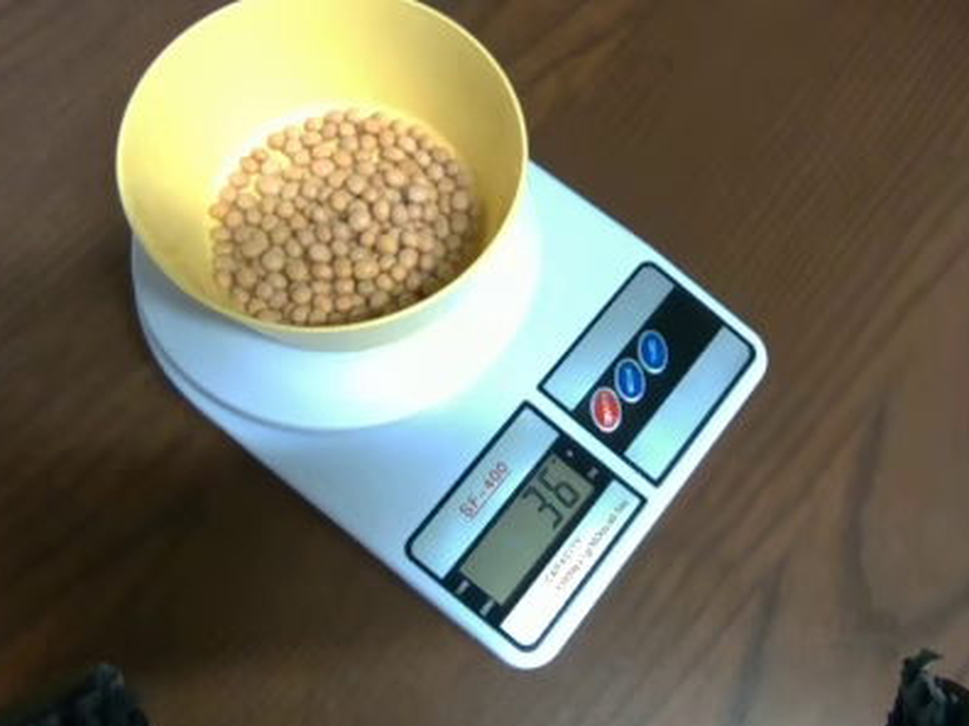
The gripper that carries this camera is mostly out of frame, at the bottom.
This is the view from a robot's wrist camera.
up or down in the cam view to aim at the pale-yellow bowl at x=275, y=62
=> up
If we only count the gripper's forward direction, how far is the scale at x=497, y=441 from the fingertips? In millimetres, please.
=> 176 mm
Forward gap along the approach axis between gripper tips and the display? In millimetres, please.
=> 166 mm
Lateral offset, tool tip to the scale? In millimetres, please.
=> left 8 mm
How much does the wrist need to advance for the fingertips to be even with the pale-yellow bowl? In millimetres, please.
=> 220 mm
Is the display left or right of the gripper, and by how much? In millimetres, please.
=> right 11 mm
